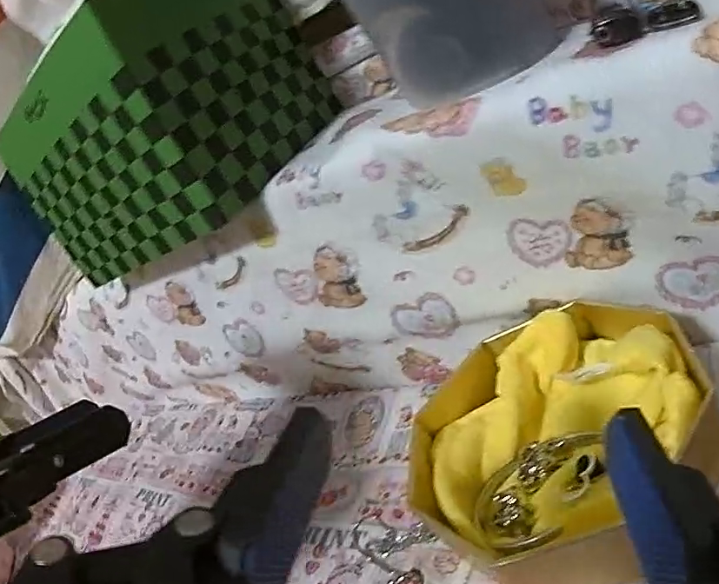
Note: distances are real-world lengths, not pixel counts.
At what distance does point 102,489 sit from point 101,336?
0.457 ft

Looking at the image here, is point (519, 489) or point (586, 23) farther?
point (586, 23)

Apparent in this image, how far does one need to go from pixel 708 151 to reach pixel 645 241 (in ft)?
0.167

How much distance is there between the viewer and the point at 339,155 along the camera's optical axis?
0.234 metres

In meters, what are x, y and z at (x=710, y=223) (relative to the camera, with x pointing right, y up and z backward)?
(0.130, 0.026, -0.166)

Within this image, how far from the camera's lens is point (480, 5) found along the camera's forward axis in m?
0.184

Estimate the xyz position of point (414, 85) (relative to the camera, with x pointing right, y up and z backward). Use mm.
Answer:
(21, 89, -217)

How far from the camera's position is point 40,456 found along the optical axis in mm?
175

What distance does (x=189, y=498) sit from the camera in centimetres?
33.2

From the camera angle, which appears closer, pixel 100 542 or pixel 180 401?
pixel 100 542

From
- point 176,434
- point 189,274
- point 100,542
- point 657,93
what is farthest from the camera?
point 176,434

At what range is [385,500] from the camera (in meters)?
0.248

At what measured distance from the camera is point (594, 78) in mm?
160

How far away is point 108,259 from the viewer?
1.045 ft

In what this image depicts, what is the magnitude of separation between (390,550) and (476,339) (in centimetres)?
11.2

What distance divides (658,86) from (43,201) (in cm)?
35.2

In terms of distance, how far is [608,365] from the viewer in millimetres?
182

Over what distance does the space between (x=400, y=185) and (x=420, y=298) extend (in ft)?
0.197

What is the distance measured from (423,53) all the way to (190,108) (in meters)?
0.113

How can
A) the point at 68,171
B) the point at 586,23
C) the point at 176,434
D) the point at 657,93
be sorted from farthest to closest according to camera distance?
the point at 176,434, the point at 68,171, the point at 586,23, the point at 657,93

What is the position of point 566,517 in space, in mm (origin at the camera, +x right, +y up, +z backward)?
(68, -79, -162)

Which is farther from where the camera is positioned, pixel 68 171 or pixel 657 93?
pixel 68 171

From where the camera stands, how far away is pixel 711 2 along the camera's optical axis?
147mm
